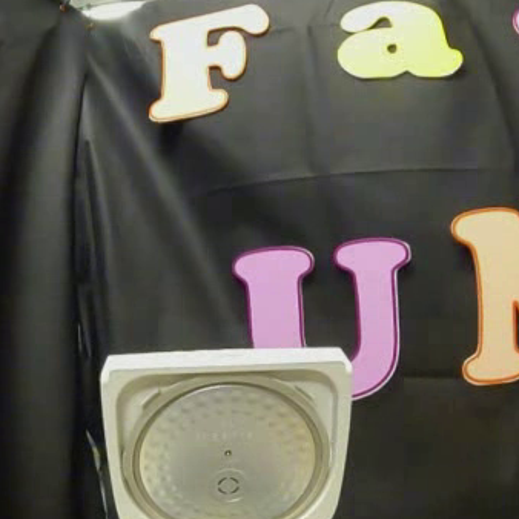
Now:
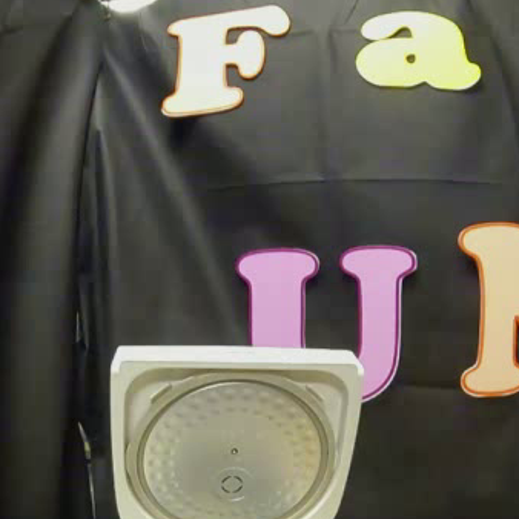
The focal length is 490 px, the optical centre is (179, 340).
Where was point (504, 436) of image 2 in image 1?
[510, 424]
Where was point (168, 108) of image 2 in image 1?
[155, 114]
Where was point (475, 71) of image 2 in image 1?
[457, 57]
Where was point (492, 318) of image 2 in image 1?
[490, 305]
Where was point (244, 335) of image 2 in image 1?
[245, 336]
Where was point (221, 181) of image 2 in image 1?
[212, 184]
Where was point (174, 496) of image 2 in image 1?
[172, 500]
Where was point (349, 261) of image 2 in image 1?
[343, 256]
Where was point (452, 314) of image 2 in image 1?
[449, 303]
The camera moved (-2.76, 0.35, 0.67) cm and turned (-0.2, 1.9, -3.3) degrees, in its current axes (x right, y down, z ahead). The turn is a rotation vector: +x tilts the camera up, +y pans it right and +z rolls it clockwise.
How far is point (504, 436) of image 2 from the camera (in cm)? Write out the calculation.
Match in image 1: (510, 424)
Lens distortion: too large to triangulate
Estimated depth ≈ 62.7 cm
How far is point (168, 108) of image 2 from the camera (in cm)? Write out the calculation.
Match in image 1: (155, 114)
Lens distortion: too large to triangulate
Estimated depth ≈ 91.6 cm
